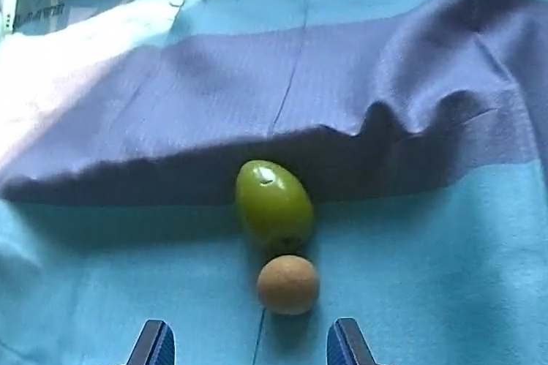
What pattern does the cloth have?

The cloth has wide bands of blue-purple and teal.

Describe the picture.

A shiny green oval object and a small round brown one lie on a wrinkled teal and blue-purple cloth, with two gripper tips at the bottom edge.

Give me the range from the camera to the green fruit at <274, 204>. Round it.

20 cm

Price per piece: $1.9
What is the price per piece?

$1.9

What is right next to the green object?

A small round brown object.

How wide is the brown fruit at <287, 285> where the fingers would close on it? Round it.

3 cm

